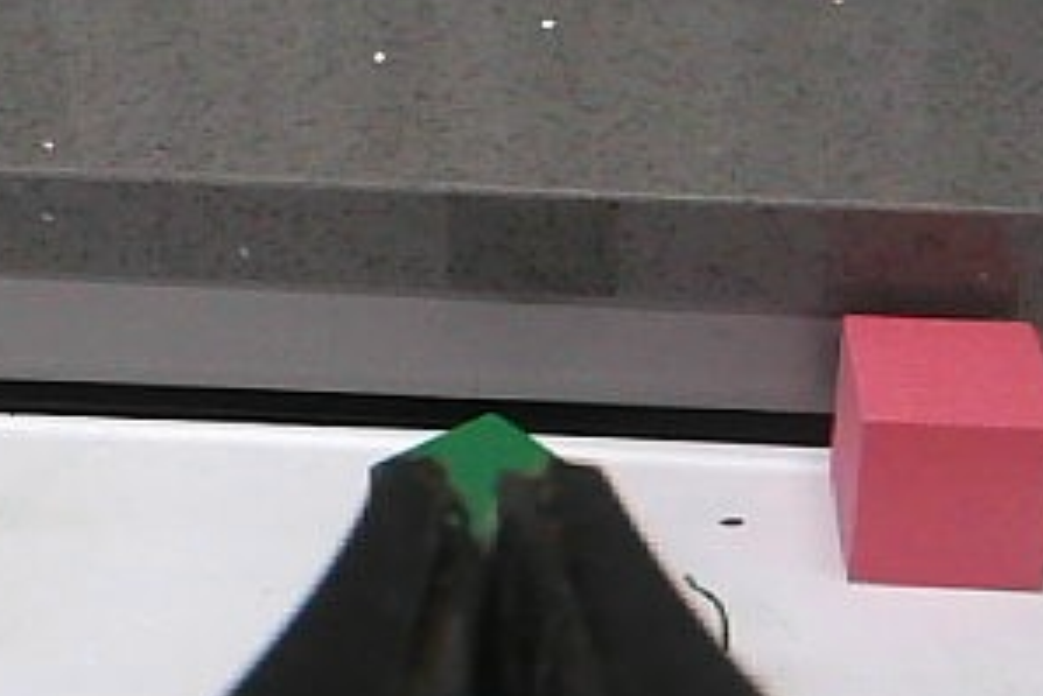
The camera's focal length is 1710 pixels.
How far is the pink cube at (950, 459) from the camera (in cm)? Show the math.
Real span ≈ 8.1 cm
Edges: (944, 586), (957, 324)
Span in pixels = √((957 - 944)² + (586 - 324)²) = 262 px
Depth = focal length × real span / span in pixels = 1710 × 8.1 / 262 = 52.9 cm
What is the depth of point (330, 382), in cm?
60.4
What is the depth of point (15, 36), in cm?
68.0
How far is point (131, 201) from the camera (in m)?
0.57
